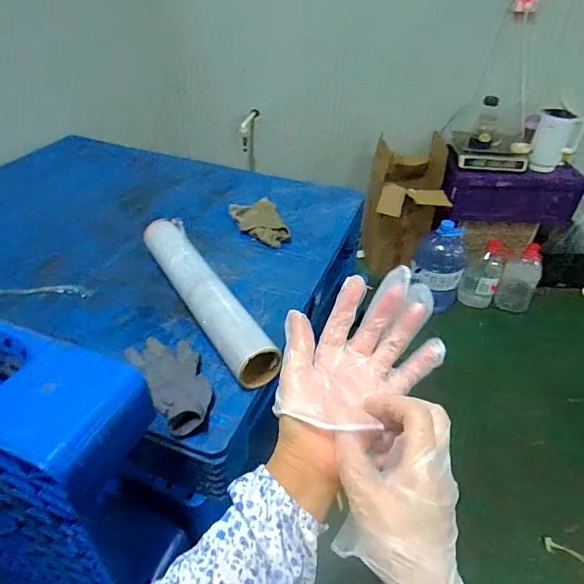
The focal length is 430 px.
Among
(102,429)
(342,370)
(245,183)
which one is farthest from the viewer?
(245,183)

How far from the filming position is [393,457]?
0.301m

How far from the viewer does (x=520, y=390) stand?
214.1 cm

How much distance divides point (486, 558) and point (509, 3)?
2419 millimetres

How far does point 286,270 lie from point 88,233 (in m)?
0.595

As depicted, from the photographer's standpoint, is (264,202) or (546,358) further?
(546,358)

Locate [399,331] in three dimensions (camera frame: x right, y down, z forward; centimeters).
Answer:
(9.0, 3.3, 36.0)

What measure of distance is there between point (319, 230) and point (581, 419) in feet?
5.027

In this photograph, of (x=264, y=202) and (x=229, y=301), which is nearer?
(x=229, y=301)

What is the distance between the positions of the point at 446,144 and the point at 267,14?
3.809 ft

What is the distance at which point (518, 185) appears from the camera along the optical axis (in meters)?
2.072

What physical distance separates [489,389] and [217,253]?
1.624 metres

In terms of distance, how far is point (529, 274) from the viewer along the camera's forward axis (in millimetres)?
2294

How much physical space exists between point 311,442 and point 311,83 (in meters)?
2.599

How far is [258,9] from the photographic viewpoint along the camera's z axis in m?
2.238

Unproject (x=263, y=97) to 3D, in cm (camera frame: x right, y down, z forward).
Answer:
(-16.7, -113.6, 252.1)

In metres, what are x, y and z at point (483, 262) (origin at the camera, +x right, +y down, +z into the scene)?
(1.006, -0.157, 2.264)

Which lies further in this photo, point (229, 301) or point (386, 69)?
point (386, 69)

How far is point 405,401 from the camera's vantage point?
311 millimetres

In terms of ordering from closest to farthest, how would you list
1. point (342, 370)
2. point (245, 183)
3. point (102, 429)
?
point (342, 370), point (102, 429), point (245, 183)

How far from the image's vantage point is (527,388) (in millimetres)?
2148

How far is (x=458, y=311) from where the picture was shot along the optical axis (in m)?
2.268

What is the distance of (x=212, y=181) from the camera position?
4.793 ft
